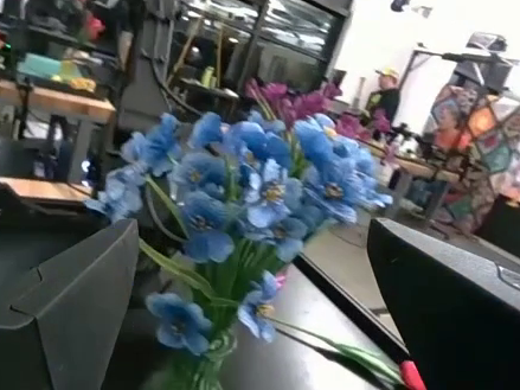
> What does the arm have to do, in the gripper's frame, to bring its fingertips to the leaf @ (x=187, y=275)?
Left: 0.034 m; down: 0.084 m; forward: 0.099 m
